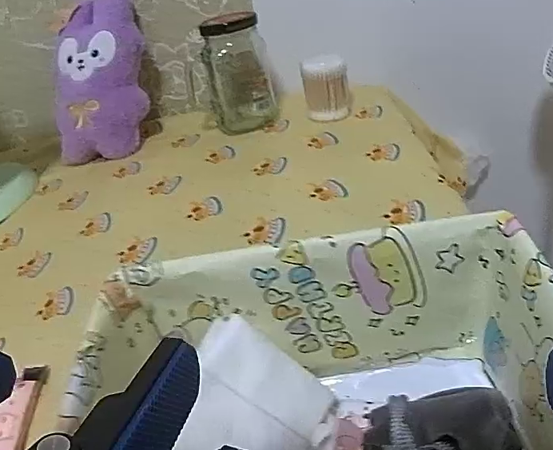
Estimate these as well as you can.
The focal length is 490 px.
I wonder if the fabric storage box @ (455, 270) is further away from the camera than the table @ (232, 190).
No
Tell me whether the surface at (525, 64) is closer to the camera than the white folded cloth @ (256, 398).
No
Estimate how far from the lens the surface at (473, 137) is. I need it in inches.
29.6
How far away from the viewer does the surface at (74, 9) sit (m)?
0.590
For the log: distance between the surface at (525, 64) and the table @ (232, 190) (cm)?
52.7
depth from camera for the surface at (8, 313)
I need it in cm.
38.4
